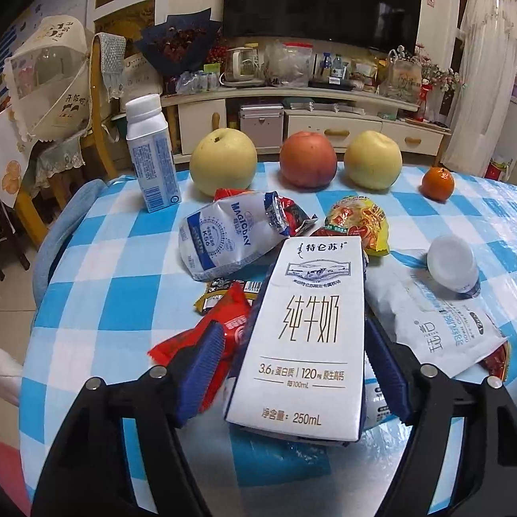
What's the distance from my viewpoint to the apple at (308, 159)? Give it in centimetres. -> 26.6
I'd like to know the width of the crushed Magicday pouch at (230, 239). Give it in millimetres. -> 55
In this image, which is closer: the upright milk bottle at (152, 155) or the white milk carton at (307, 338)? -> white milk carton
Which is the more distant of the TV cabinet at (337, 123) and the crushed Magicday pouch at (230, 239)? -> TV cabinet
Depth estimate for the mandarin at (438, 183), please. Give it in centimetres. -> 29.9
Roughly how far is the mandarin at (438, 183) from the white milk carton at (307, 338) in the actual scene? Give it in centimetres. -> 32.0
